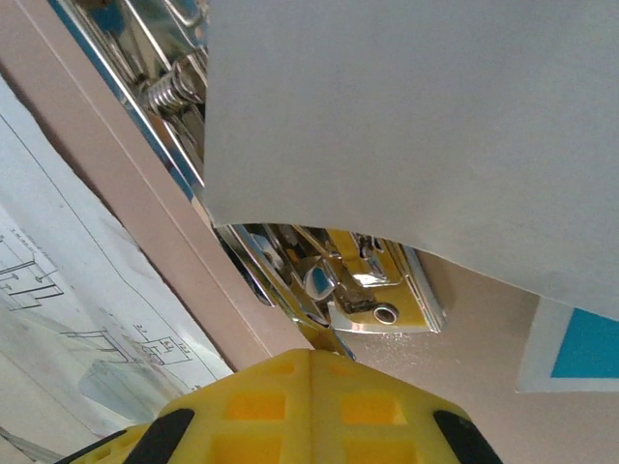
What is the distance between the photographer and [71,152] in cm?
9.8

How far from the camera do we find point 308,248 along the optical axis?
0.271 ft

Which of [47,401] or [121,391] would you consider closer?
[121,391]

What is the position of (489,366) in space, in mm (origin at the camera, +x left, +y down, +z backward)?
(-42, 31, -86)

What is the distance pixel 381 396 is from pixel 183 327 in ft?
0.27

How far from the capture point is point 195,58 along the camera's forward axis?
6.6cm

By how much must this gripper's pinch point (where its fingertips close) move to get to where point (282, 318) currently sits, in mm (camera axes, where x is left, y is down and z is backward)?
(8, -10, -11)

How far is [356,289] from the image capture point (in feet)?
0.28

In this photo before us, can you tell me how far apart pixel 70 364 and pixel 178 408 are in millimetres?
184

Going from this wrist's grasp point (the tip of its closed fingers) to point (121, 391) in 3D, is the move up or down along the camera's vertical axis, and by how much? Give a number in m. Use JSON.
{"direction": "down", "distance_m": 0.050}

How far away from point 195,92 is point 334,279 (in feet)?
0.15

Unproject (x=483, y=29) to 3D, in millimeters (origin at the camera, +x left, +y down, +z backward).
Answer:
(-23, -26, -49)

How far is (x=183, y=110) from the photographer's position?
7.2 centimetres

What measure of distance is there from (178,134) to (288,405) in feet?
0.18

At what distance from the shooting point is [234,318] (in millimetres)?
114

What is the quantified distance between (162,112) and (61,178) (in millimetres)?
52

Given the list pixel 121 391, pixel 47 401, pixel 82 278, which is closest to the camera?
pixel 82 278

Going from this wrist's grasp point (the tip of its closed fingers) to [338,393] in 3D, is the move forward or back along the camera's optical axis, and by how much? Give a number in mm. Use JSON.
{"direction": "back", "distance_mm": 25}

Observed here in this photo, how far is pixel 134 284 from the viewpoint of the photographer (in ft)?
0.41

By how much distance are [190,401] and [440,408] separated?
43 millimetres

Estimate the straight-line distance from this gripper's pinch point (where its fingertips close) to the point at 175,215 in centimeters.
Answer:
5.2

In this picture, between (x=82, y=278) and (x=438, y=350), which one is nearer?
(x=438, y=350)

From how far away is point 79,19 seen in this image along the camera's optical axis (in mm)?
69

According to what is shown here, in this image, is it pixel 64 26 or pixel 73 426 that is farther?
pixel 73 426

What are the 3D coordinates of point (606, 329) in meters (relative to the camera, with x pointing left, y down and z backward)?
(-0.051, 0.017, -0.064)

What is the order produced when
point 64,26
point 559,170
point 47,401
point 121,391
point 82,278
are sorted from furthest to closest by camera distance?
1. point 47,401
2. point 121,391
3. point 82,278
4. point 64,26
5. point 559,170

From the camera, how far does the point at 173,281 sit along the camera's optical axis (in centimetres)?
11.6
